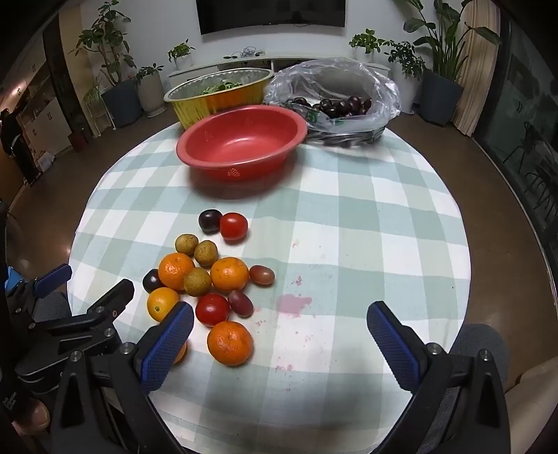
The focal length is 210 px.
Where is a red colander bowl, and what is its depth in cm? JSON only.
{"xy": [244, 142], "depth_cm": 35.3}
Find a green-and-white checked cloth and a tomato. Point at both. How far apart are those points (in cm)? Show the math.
Green-and-white checked cloth: pixel (351, 229), depth ≈ 24.6 cm
Tomato: pixel (233, 224), depth ≈ 22.5 cm
Difference in the image plane ≈ 13.6 cm
Depth difference = 24.6 - 22.5 = 2.1 cm
Straight-line distance = √(difference in the image plane² + depth difference²) = √(13.6² + 2.1²) = 13.8 cm
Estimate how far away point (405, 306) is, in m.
0.190
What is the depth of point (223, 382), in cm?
15.9
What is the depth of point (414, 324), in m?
0.178
